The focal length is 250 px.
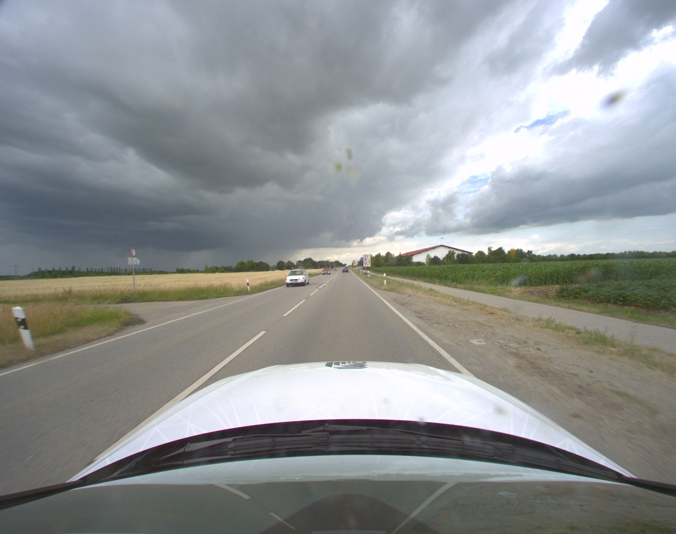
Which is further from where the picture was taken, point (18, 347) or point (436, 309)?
point (436, 309)

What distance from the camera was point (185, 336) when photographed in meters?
5.96

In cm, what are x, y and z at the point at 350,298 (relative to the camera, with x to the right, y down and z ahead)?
(39, 158, 1239)

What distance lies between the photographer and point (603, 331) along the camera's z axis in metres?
5.34

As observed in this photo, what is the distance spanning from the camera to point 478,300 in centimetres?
1141

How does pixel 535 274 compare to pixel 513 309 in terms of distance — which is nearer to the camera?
pixel 513 309

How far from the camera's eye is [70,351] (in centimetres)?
540

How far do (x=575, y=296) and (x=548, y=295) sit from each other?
5.77 ft

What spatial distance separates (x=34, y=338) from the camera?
20.4 feet

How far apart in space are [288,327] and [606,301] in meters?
11.8

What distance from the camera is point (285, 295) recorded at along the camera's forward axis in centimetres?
1454

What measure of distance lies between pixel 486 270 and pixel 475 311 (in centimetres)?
1674

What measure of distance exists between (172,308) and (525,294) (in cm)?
1705

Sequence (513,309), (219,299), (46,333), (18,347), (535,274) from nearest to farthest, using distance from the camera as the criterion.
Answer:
(18,347) → (46,333) → (513,309) → (219,299) → (535,274)

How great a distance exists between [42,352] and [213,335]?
3187mm

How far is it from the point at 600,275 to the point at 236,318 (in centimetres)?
2225

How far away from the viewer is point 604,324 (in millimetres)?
6540

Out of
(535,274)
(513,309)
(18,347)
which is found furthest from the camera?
(535,274)

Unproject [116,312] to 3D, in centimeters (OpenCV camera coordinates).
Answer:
(-836, 173, 935)

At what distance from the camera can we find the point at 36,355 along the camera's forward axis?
5054 millimetres

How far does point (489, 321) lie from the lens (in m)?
6.46

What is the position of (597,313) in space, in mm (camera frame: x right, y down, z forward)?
(8153, 1519, 8093)

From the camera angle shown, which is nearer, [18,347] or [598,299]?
[18,347]
